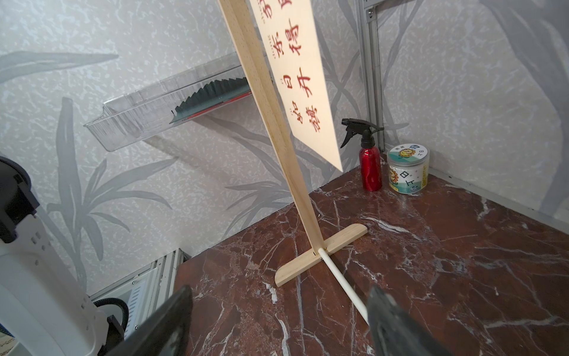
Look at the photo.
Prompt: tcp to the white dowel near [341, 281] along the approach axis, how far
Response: 18.3 cm

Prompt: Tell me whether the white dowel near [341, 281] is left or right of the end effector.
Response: Right

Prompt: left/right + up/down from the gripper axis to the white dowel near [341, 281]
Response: Right: 11.2 cm, down: 22.4 cm

